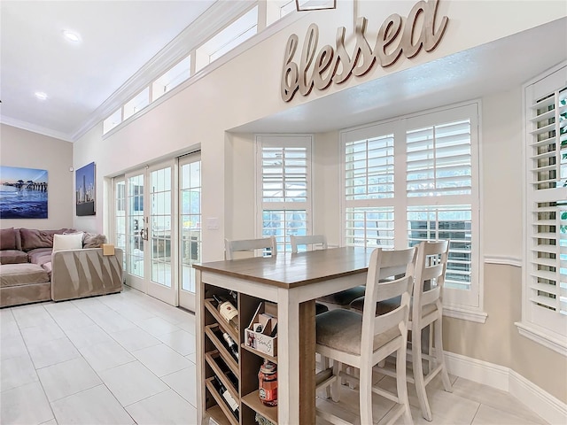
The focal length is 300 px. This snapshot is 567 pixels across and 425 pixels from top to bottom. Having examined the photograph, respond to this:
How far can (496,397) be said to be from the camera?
1905 mm

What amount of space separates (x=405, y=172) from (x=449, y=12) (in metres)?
1.13

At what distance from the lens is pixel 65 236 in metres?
4.59

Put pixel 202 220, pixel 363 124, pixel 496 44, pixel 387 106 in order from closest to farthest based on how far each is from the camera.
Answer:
pixel 496 44 → pixel 387 106 → pixel 363 124 → pixel 202 220

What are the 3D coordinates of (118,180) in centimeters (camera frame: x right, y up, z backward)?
(-301, 59, -553)

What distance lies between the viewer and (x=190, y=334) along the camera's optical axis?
9.70ft

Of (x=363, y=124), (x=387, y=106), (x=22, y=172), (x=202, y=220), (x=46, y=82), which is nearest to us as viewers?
(x=387, y=106)

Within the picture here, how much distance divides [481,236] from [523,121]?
0.77 meters

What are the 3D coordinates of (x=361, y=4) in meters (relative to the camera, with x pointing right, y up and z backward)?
(0.49, 1.32, -1.92)

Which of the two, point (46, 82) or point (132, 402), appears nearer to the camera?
point (132, 402)

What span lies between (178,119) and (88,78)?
185cm

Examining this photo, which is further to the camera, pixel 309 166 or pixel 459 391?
pixel 309 166

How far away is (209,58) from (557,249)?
3515 mm

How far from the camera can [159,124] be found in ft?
13.1

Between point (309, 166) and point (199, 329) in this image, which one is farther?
point (309, 166)

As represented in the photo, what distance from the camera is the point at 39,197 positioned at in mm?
6484

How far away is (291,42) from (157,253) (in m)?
3.30

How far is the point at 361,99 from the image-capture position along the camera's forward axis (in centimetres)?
214

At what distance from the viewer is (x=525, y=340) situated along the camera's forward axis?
185 cm

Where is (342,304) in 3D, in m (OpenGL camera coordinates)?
(0.41, -0.64, -2.11)

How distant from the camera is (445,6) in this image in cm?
157

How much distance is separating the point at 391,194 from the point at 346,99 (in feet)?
2.88

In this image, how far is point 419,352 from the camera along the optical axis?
173 centimetres
